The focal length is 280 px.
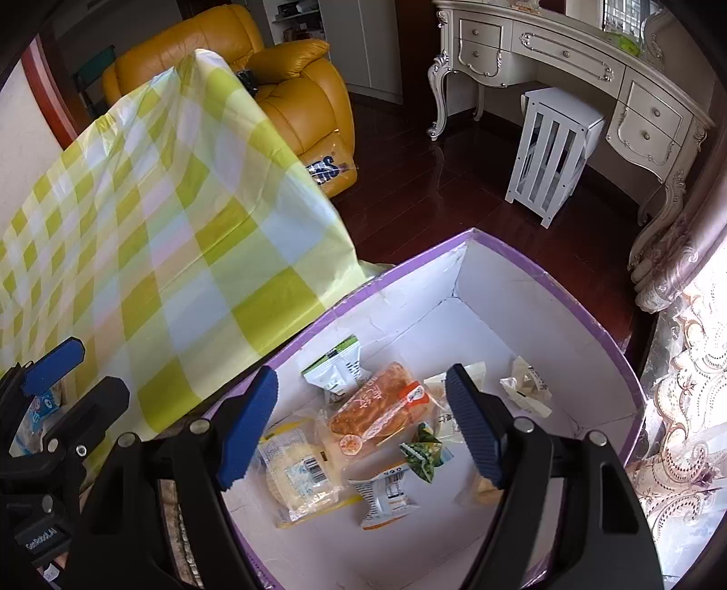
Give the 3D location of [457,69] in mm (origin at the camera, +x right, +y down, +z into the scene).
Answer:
(416, -1008, 867)

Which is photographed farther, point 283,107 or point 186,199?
point 283,107

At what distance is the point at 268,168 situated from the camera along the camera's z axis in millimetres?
203

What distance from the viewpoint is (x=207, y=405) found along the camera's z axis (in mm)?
178

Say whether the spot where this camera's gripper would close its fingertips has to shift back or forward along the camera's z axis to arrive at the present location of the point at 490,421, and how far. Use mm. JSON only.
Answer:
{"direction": "back", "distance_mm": 56}

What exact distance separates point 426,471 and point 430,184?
1.135 metres

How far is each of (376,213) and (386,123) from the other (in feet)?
2.694

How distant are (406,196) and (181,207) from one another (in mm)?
962

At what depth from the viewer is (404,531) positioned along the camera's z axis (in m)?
0.205

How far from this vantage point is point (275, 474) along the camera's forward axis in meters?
0.195

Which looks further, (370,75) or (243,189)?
(370,75)

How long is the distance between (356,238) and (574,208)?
1014 millimetres

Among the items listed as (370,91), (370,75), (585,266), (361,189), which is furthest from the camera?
(370,91)

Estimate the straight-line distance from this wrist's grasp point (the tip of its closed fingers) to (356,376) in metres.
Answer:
0.125

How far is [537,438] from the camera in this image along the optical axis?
6.1cm

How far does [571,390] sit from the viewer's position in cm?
21.9

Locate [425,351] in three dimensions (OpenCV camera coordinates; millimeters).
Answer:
(69, 58, 297)

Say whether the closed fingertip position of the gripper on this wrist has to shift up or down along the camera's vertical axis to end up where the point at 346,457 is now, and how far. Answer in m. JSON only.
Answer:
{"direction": "down", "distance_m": 0.104}

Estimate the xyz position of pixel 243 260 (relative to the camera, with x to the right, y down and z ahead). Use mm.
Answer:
(-96, -31, 210)

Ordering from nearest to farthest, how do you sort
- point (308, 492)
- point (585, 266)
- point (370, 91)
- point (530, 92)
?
point (308, 492) < point (530, 92) < point (585, 266) < point (370, 91)

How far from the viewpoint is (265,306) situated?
0.614 feet

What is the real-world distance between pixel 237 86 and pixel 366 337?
11.25 inches

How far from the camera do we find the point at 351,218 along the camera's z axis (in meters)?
1.044

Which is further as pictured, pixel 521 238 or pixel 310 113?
pixel 521 238

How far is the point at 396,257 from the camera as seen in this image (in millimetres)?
936

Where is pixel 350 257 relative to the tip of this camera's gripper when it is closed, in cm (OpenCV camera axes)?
(-1.0, -6.6, 6.6)

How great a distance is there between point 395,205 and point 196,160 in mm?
894
